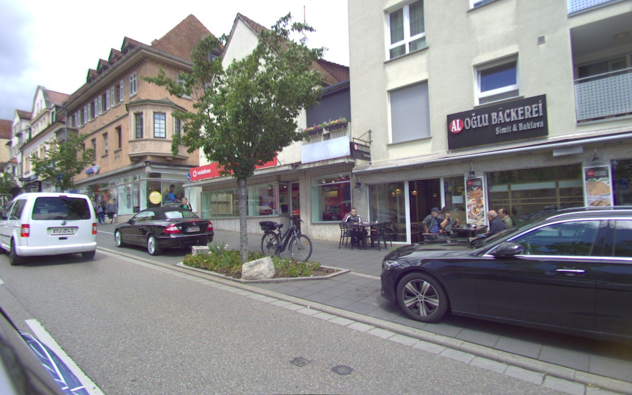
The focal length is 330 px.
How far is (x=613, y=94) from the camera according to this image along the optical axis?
24.2 feet

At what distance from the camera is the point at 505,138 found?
28.4ft

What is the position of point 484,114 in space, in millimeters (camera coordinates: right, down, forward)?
(4745, -2174, 9002)

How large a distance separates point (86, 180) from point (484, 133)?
2888 centimetres

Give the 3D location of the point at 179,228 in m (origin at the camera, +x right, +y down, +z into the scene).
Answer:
(-3.81, 0.92, 9.52)

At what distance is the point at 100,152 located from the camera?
979 inches

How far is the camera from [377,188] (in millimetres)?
12175

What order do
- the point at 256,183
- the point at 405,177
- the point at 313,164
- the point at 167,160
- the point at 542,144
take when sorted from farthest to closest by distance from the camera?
the point at 167,160 > the point at 256,183 > the point at 313,164 > the point at 405,177 > the point at 542,144

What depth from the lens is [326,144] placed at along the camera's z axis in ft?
40.1

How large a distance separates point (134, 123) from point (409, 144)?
17.5m

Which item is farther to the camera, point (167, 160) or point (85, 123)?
point (85, 123)

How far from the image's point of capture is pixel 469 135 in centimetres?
922

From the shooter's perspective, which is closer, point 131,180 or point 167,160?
point 167,160

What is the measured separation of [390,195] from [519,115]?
5.49m

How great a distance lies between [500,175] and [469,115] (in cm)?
184

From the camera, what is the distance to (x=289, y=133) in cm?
802

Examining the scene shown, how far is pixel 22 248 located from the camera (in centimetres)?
743

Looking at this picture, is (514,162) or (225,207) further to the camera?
(225,207)

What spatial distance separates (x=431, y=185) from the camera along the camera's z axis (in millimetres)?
16164

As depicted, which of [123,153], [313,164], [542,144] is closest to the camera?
[542,144]

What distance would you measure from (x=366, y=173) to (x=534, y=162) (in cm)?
486

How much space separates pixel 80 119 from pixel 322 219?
25433 millimetres

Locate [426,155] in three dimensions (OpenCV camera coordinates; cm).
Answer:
(354, -121, 1009)
